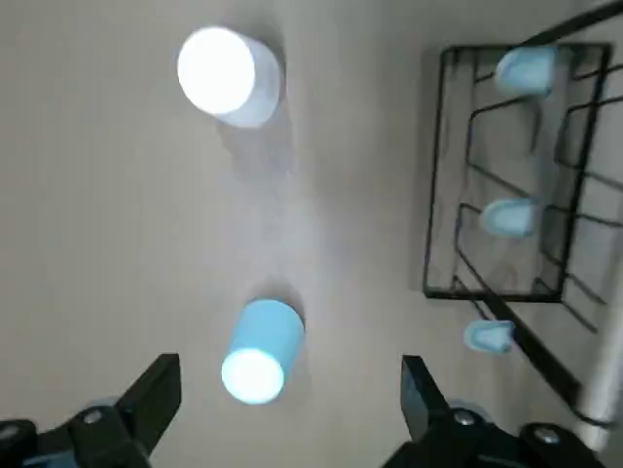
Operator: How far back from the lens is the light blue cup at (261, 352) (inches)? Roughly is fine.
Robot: It's about 13 inches away.
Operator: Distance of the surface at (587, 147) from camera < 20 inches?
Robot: Yep.
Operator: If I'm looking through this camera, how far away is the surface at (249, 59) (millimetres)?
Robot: The surface at (249, 59) sits about 261 millimetres away.
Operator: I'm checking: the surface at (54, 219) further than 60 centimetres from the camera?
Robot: Nope.
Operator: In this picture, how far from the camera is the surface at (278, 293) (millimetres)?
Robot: 395 millimetres, roughly.
